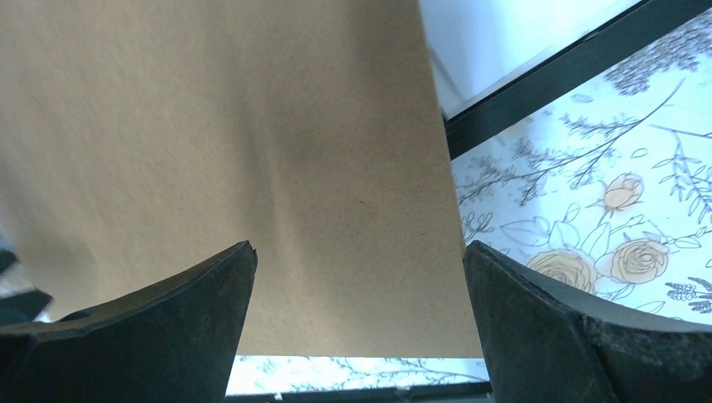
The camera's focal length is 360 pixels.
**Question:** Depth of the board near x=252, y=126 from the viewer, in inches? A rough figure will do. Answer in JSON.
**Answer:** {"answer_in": 7}

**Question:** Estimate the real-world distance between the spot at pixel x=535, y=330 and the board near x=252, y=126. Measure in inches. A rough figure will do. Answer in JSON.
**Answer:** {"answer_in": 6}

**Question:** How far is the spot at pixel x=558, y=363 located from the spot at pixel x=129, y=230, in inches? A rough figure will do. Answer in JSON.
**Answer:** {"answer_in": 9}

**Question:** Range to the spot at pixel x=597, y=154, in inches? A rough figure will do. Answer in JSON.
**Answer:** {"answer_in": 7}

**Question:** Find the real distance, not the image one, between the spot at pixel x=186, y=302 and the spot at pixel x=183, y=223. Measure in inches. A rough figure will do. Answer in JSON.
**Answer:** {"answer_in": 5}

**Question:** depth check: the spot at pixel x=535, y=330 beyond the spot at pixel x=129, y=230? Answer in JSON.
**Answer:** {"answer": false}

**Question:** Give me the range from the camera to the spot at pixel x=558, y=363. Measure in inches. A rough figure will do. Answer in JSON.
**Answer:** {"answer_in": 3}

